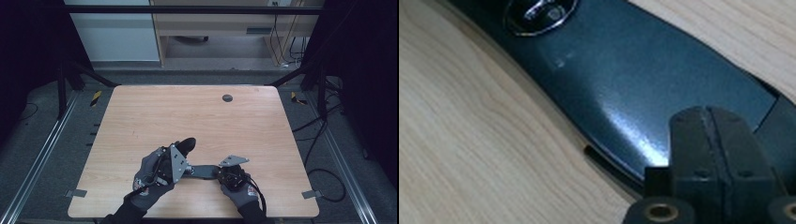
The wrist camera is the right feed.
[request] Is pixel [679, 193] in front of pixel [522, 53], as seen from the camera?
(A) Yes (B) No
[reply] A
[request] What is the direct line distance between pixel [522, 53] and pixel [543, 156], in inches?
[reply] 1.4 inches
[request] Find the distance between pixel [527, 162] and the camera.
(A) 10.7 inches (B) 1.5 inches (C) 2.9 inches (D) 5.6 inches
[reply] D
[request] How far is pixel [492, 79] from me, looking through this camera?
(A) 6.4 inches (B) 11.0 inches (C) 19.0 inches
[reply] A
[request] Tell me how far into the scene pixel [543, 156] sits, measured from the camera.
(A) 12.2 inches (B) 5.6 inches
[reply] B
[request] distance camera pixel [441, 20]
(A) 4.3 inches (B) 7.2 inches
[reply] B
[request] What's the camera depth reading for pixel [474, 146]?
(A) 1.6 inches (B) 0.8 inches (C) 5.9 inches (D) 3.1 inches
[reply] C
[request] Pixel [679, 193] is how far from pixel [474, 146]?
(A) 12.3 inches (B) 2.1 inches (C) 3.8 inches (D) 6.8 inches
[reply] C
